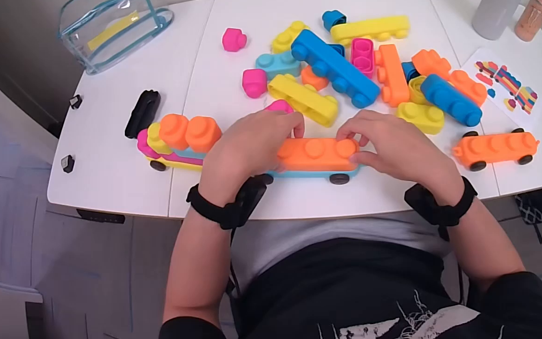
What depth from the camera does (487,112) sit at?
1.468 ft

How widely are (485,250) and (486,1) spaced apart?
0.57m

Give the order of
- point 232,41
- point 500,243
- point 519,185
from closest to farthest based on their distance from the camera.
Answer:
point 500,243 → point 519,185 → point 232,41

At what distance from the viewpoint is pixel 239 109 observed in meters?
0.54

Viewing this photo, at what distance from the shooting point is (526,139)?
0.38m

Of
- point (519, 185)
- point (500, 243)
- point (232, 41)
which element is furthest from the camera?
point (232, 41)

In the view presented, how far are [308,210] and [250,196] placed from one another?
0.13 m

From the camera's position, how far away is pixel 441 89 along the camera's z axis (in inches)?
15.23

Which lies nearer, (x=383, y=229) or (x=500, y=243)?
(x=500, y=243)

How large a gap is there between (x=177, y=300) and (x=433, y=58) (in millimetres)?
579

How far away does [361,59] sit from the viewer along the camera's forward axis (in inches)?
19.42

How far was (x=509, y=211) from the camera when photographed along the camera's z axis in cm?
99.0

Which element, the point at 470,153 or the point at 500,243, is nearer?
the point at 500,243

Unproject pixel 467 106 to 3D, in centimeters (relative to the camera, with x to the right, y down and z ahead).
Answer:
(33.8, -10.4, 39.9)

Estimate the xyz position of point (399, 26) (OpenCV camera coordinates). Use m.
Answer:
(0.273, -0.312, 0.521)

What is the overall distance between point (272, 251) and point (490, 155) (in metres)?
0.42

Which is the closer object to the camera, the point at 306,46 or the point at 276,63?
the point at 306,46

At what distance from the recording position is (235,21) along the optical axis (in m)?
0.64

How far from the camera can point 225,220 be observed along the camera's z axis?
0.33m

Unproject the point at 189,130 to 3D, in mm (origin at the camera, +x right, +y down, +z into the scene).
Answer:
(-113, -50, 379)

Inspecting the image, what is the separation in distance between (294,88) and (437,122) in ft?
0.86

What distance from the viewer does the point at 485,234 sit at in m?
0.29

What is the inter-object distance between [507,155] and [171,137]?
0.57m
